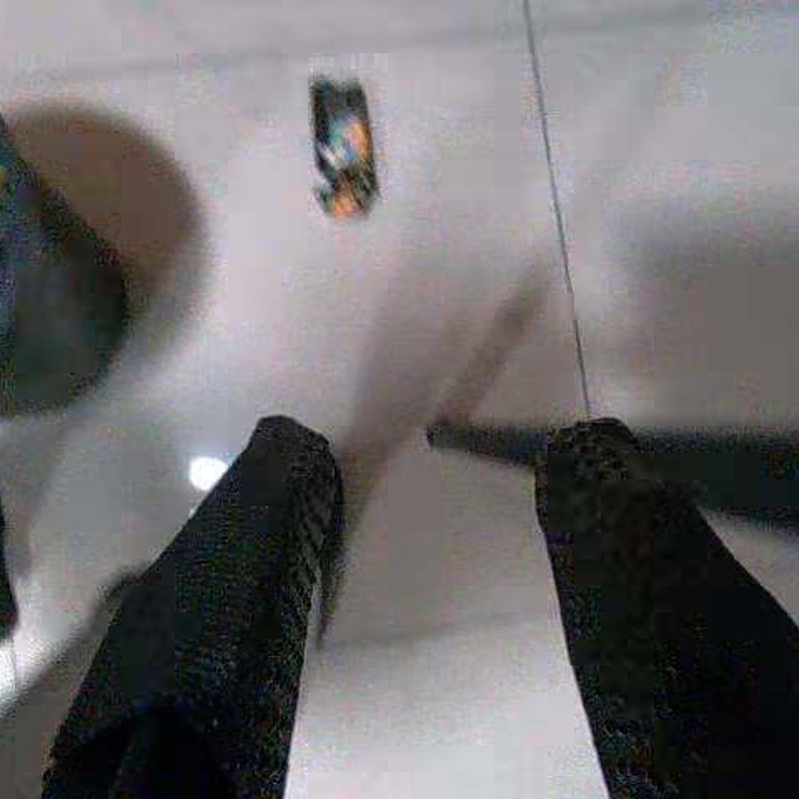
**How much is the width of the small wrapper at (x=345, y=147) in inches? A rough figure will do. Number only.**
2

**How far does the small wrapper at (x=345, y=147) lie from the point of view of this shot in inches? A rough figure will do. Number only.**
24

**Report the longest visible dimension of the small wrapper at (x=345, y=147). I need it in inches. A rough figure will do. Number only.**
5

